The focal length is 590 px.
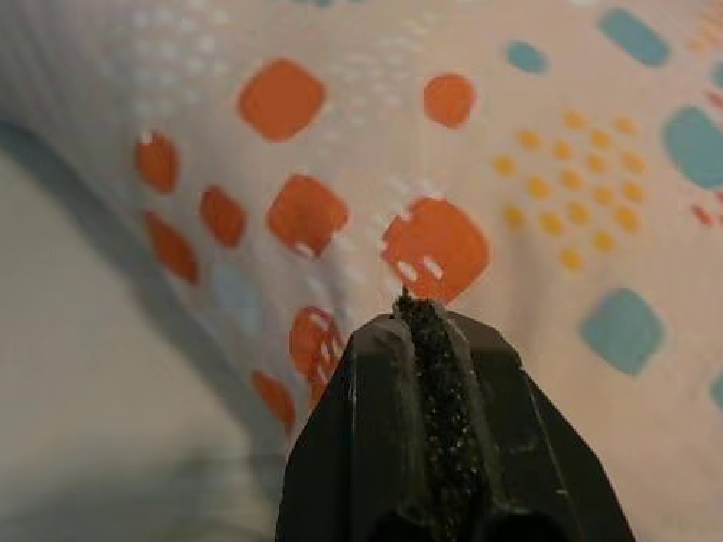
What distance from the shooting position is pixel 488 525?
0.060 metres

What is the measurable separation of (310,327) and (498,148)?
87 mm

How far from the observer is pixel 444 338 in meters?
0.084

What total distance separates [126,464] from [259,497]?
0.072 m

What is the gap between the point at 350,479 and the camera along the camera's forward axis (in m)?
0.064

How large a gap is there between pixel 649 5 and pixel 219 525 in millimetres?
311

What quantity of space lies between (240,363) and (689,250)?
0.559 feet

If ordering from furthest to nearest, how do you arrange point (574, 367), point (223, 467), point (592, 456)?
1. point (223, 467)
2. point (574, 367)
3. point (592, 456)

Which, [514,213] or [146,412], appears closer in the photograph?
[514,213]

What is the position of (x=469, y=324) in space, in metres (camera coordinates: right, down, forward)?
(0.017, 0.008, 0.091)

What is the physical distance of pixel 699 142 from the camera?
198 millimetres

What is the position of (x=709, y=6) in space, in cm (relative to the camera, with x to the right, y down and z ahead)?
(13.0, -9.9, 22.1)

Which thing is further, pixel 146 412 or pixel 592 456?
pixel 146 412

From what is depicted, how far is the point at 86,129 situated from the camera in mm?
251

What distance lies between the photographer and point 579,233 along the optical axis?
18.8 cm

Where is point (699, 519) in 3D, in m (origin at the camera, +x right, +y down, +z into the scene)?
(0.102, 0.075, 0.177)

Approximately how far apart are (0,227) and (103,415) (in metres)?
0.143

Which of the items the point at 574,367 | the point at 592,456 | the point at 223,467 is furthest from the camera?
the point at 223,467

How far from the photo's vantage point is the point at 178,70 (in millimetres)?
216

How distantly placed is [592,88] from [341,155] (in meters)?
0.088

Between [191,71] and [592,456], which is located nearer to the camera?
[592,456]

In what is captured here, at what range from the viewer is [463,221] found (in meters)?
0.189

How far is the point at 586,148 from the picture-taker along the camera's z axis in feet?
0.639
